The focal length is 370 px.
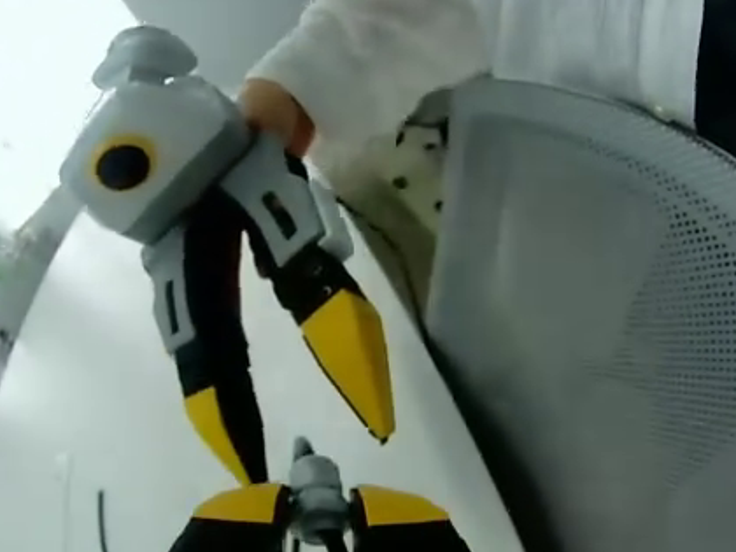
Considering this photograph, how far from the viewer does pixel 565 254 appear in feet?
0.670

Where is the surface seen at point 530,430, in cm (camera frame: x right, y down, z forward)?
(13.4, 11.8, 25.8)

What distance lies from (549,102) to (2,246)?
9.902 ft

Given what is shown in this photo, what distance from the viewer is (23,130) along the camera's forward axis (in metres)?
1.431

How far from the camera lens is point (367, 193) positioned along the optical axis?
198.5 cm

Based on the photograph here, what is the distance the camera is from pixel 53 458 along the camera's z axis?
0.408 metres

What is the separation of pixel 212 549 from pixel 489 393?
27.3 centimetres

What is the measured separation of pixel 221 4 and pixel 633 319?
7.606 ft

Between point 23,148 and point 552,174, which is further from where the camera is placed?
point 23,148

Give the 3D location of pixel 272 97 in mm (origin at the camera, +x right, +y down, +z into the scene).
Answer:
(-55, -113, 208)

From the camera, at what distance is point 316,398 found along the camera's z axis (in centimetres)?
35.0

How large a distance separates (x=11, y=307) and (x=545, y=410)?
5.383 feet

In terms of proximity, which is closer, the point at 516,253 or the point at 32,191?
the point at 516,253

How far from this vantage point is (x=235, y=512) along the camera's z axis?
7.4 centimetres

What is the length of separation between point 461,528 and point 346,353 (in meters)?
0.208

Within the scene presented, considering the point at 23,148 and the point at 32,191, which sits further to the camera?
the point at 32,191

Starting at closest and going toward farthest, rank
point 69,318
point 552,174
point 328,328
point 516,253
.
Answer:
point 328,328 < point 552,174 < point 516,253 < point 69,318

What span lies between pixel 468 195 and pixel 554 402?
0.159 m

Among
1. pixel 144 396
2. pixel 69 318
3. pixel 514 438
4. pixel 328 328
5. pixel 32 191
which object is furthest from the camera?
pixel 32 191

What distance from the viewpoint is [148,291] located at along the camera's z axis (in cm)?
62.0

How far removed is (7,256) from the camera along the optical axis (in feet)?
5.554

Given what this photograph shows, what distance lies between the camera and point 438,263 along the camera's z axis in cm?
29.6

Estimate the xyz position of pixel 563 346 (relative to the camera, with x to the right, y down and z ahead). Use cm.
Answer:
(13.5, 4.4, 22.7)
